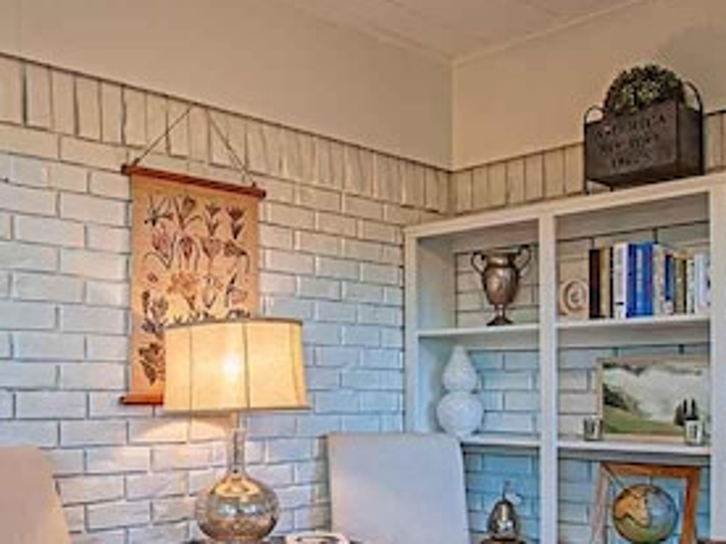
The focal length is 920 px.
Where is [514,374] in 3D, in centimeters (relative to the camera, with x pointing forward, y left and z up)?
(393, -61, -43)

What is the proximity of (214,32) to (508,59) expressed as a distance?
54.6 inches

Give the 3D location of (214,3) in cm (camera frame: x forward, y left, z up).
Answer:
(325, 52, 90)

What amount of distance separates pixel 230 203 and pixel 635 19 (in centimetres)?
166

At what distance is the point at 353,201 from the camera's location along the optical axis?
3764 millimetres

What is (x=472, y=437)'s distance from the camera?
3746 millimetres

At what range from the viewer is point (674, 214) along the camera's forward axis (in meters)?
3.58

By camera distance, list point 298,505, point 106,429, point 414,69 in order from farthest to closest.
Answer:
point 414,69 > point 298,505 > point 106,429

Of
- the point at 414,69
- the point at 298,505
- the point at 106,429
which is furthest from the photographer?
the point at 414,69

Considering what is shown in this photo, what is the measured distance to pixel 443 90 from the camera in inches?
167

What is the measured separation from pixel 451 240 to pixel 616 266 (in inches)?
34.8

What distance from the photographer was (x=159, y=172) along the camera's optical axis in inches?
118

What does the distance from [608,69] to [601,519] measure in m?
1.68

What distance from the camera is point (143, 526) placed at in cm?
279

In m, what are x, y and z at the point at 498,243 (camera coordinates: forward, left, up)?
(4.06, -0.55, 0.10)

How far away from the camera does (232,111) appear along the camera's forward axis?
3285 millimetres

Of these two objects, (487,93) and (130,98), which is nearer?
(130,98)

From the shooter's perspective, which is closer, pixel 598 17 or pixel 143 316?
pixel 143 316

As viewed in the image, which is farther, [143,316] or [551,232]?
[551,232]

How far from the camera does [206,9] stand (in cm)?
322

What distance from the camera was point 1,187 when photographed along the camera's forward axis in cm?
256

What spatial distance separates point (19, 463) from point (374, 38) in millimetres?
2326

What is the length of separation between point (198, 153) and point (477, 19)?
1.30m
